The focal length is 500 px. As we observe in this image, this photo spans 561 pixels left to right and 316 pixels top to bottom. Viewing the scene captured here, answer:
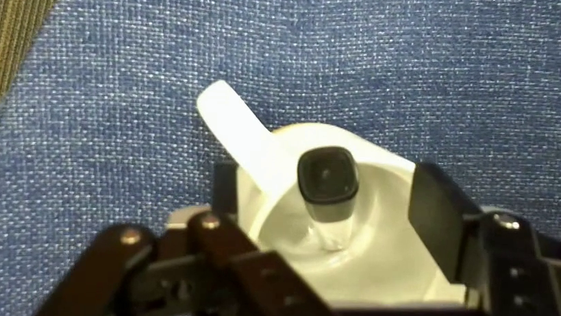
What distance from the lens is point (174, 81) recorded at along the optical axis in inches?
10.71

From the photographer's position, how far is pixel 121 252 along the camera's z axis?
0.352 ft

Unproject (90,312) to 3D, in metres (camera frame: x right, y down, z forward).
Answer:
(-0.034, 0.028, 0.089)

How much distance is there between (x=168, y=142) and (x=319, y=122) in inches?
3.49

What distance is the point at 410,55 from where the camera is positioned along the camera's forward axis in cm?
29.9

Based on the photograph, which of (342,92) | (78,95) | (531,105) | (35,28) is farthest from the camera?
(35,28)

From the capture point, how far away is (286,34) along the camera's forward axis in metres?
0.281

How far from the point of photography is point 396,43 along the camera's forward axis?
0.971 ft

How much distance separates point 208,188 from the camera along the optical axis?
29.0 cm

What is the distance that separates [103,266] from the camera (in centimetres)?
10.2

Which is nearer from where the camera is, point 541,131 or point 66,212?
point 66,212

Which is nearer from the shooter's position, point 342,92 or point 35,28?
point 342,92

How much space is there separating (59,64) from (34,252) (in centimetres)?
10.9

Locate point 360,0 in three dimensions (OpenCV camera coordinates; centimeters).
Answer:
(4.5, -8.9, 28.6)

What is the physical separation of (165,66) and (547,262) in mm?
212

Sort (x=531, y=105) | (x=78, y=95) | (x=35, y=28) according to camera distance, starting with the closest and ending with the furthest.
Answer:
(x=78, y=95) < (x=531, y=105) < (x=35, y=28)

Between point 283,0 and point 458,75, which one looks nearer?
point 283,0

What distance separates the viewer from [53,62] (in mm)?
253

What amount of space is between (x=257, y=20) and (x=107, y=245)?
19.3 centimetres

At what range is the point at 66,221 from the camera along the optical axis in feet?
0.910

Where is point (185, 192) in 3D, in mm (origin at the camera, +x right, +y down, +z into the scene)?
(-55, 20, 288)

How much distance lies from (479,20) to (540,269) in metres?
0.233

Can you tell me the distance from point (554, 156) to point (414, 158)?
0.291 ft
